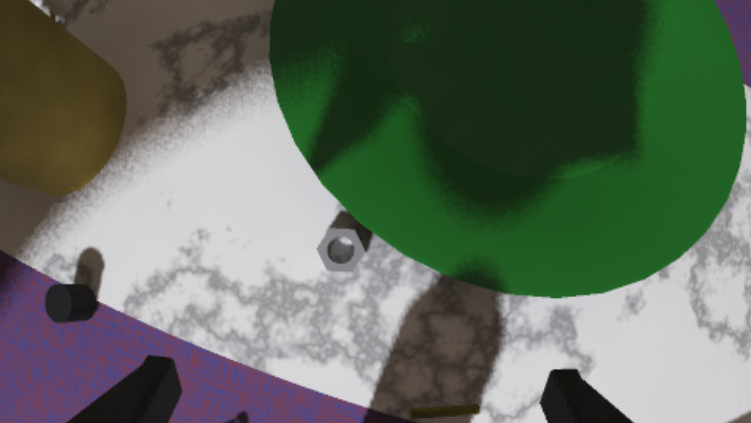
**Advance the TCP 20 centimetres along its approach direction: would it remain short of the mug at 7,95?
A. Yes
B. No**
B

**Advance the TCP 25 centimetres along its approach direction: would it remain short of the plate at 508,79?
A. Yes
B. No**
B

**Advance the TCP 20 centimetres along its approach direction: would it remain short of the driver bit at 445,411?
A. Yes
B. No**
B

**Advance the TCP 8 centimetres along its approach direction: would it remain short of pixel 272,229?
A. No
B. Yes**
B

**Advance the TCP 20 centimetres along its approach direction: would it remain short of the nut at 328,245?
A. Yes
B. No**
B

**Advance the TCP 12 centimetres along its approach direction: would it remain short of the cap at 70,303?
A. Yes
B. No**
B

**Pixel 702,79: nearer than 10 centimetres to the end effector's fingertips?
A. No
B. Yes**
A

